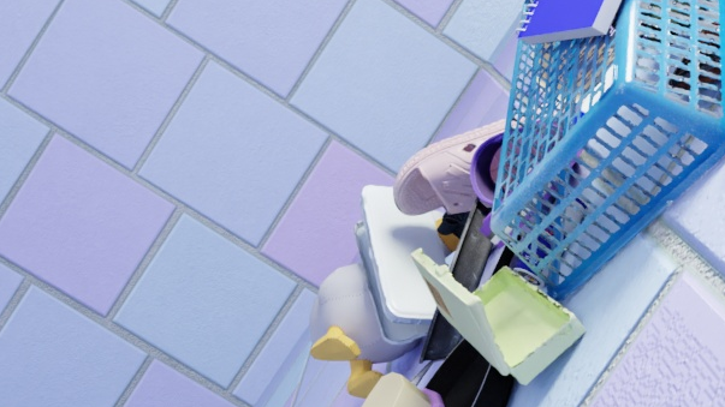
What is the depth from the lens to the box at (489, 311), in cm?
90.1
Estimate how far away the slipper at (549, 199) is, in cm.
114.2
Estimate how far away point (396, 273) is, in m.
1.282
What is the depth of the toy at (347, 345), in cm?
142.7
